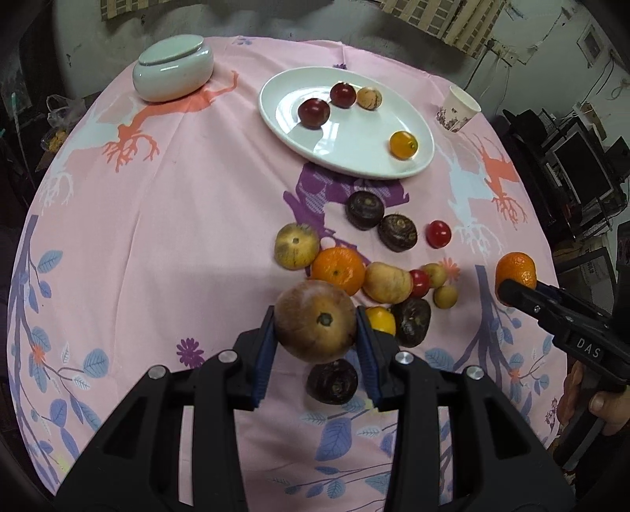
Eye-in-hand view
Determine whether the brown fruit at pixel (315,321) is narrower than 60 millimetres.
A) No B) Yes
B
Please tell me the depth of the brown fruit at pixel (315,321) as seen from the camera.
A) 97 millimetres B) 58 millimetres
A
How far is the cloth at pixel (177,236) from me, looking through this camera?
A) 205 millimetres B) 444 millimetres
A
